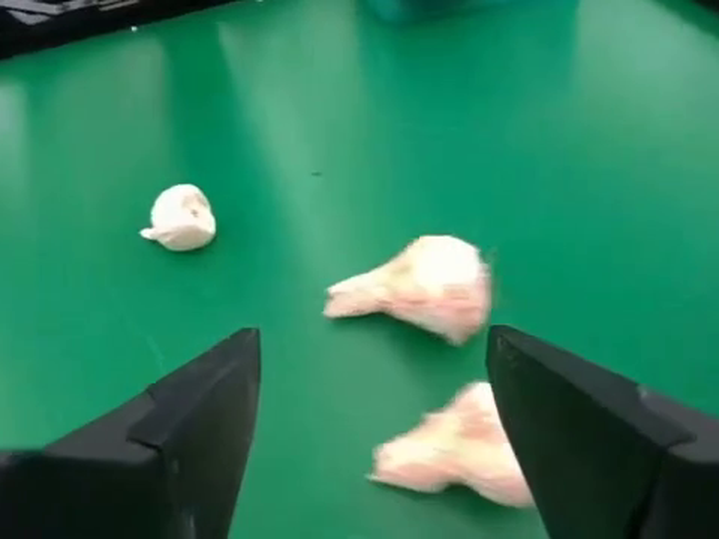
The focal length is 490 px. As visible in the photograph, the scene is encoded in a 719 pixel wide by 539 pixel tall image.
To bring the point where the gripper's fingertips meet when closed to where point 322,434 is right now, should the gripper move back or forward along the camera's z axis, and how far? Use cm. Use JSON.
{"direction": "forward", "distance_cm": 9.9}

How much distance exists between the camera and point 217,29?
1.345ft

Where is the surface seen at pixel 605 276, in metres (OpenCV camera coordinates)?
(0.124, 0.003, 0.255)

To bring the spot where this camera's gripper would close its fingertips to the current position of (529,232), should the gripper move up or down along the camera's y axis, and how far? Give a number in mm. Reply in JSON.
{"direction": "up", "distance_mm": 39}

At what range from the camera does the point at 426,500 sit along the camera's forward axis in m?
0.194

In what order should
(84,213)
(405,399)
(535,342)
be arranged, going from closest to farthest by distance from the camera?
(535,342) → (405,399) → (84,213)

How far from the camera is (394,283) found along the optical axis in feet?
0.691

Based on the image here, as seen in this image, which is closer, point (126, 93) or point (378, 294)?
point (378, 294)

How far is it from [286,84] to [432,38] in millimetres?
125

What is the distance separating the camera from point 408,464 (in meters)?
0.184

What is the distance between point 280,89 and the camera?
13.95 inches

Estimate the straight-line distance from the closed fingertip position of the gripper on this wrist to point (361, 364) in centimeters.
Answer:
12.1

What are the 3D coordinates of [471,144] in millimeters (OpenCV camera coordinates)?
(70, -80, 316)

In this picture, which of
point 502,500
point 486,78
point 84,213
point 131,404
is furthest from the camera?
point 486,78

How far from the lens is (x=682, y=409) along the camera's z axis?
0.225 feet

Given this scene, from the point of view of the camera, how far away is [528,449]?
0.090 m

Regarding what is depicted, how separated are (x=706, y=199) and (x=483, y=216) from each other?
12.5 cm

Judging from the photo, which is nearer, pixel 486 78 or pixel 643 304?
pixel 643 304

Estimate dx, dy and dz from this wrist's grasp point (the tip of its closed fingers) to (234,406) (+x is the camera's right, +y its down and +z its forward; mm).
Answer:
(-24, 6, -25)

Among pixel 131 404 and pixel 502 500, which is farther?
pixel 502 500

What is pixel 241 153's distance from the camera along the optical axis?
314mm

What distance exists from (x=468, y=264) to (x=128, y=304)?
174 millimetres

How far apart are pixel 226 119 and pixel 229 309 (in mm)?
159

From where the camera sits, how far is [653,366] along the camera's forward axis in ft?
0.744

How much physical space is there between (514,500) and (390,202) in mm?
171

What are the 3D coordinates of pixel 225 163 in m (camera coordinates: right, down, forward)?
(-0.087, -0.069, 0.309)

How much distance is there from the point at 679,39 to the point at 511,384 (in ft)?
1.323
